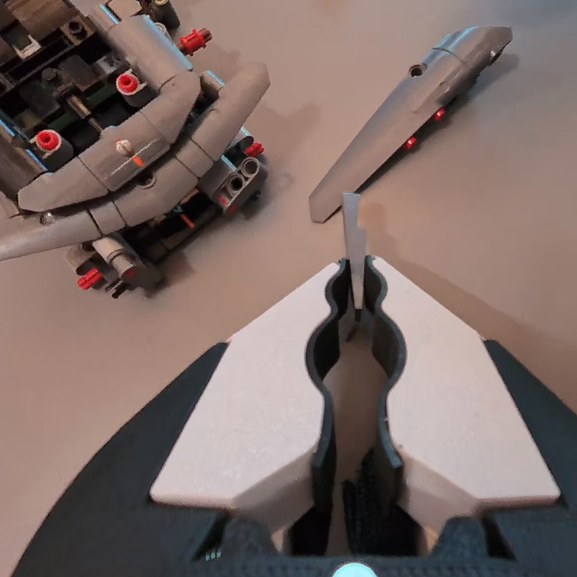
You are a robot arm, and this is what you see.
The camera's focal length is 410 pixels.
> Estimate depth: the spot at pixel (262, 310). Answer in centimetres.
16.1
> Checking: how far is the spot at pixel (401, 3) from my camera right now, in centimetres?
19.2
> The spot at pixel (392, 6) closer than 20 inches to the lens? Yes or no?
Yes.
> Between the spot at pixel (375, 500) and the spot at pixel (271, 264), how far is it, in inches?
3.7
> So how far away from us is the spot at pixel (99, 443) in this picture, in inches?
6.2
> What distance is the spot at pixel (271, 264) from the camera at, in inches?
6.5
